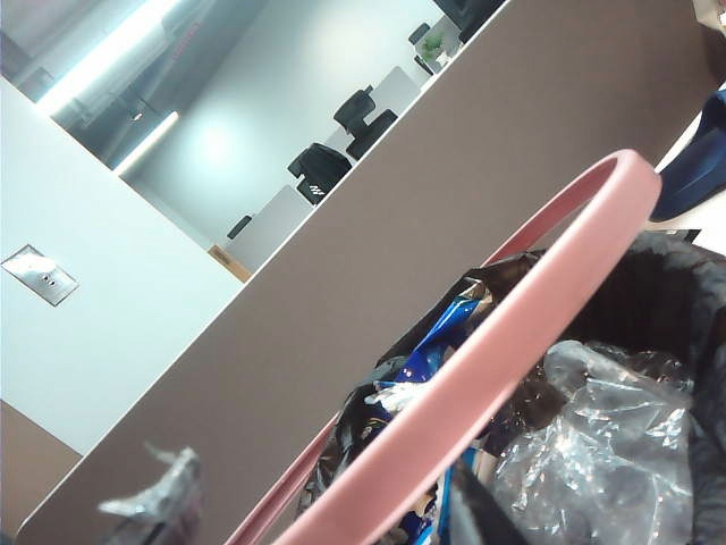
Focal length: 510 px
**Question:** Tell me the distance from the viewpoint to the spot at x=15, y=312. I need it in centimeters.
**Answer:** 169.8 cm

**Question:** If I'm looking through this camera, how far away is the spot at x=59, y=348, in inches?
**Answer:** 68.3 in

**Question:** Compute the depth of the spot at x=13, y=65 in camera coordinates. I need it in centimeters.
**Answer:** 365.7 cm

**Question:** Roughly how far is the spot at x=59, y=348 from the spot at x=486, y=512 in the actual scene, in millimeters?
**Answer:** 1979 mm

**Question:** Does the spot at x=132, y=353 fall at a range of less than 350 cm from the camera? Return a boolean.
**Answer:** True

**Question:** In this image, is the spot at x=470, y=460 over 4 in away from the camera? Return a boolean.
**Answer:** True

